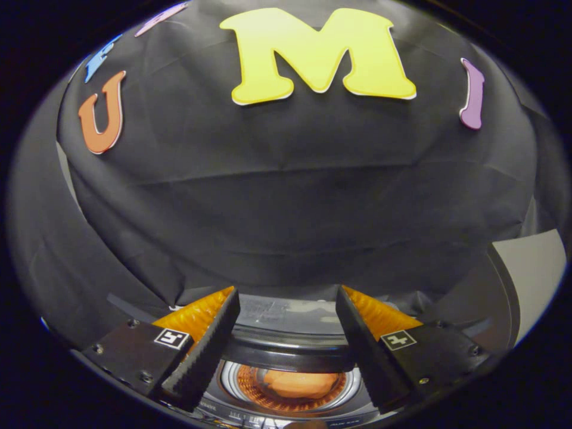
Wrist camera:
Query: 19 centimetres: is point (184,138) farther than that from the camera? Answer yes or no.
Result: Yes
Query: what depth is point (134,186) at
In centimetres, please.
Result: 39.7 centimetres, roughly.
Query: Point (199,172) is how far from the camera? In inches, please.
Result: About 13.9 inches from the camera.
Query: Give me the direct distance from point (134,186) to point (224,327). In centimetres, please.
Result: It comes to 51.0 centimetres.
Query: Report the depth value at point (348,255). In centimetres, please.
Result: 43.2 centimetres.
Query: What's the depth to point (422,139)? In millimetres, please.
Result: Estimated at 256 millimetres.
